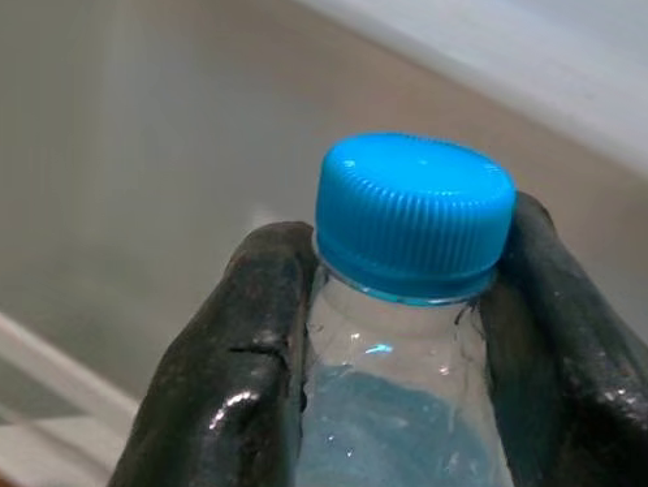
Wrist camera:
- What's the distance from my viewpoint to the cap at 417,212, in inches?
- Looks like 2.7 in.
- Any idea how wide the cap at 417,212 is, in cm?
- Something like 2.8 cm.
